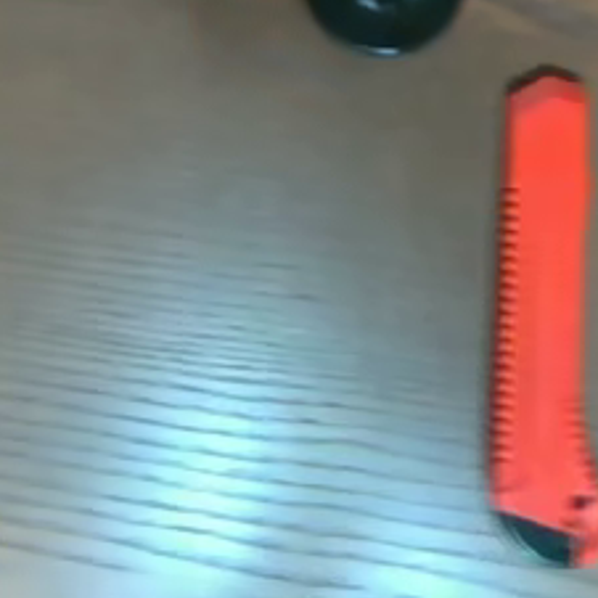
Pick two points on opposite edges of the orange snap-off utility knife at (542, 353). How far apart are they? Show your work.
Real size ≈ 14.8 cm
Edge pixels: (524, 76), (556, 564)
Size in pixels = sqrt((556 - 524)^2 + (564 - 76)^2) = 489 px
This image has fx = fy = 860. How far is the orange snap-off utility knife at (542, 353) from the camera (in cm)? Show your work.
Distance = focal length * real size / size in pixels = 860 * 14.8 / 489 = 26.0 cm
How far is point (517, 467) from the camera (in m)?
0.26
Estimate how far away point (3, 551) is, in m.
0.27
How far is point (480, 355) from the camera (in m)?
0.27
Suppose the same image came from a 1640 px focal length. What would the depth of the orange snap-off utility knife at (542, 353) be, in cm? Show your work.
Distance = focal length * real size / size in pixels = 1640 * 14.8 / 489 = 49.6 cm
